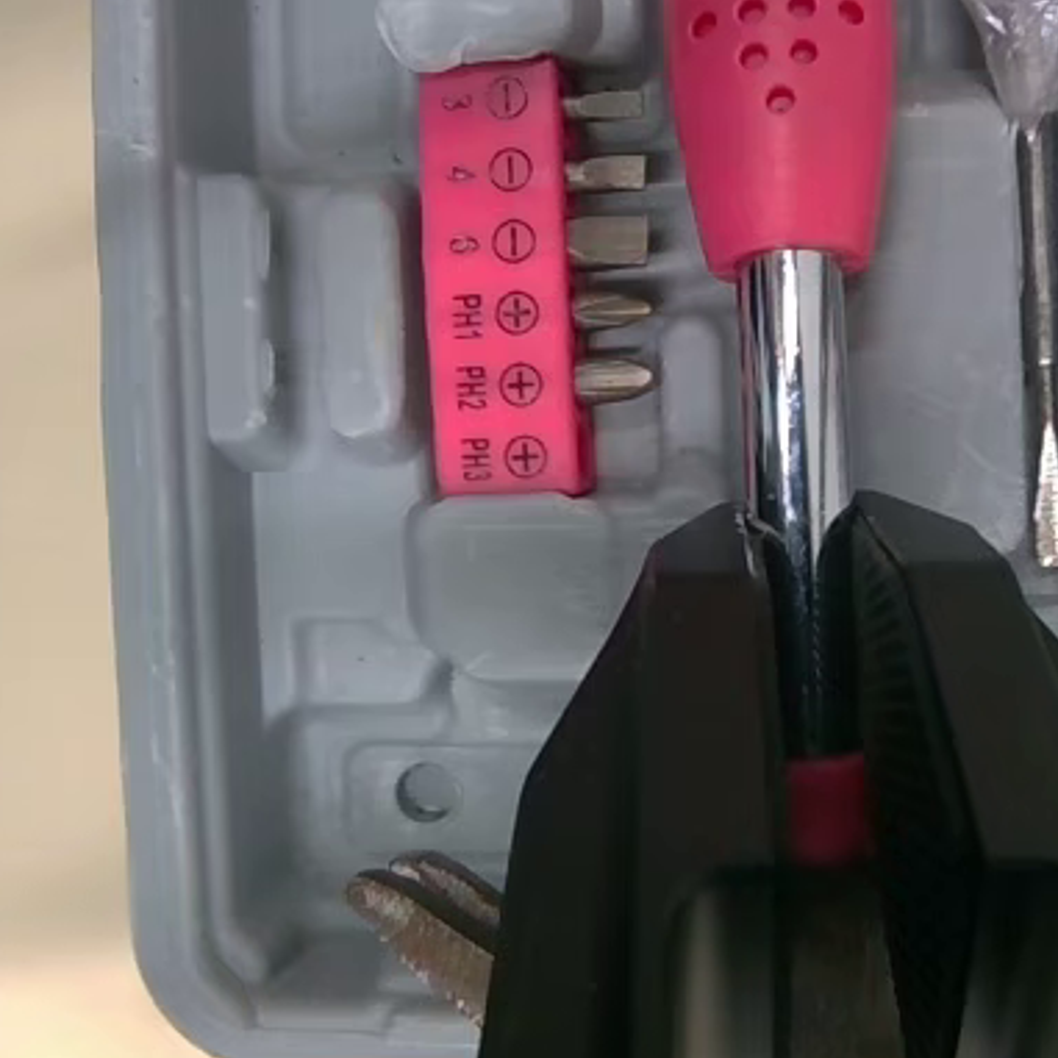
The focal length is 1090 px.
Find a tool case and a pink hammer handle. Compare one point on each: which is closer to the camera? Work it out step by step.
Tool case: pixel (356, 648), depth ≈ 13.4 cm
Pink hammer handle: pixel (781, 26), depth ≈ 10.0 cm
Comparison: 10.0 < 13.4
Closer to the camera: pink hammer handle
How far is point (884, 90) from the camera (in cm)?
10.5
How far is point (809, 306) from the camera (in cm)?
10.3
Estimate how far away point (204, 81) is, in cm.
12.4
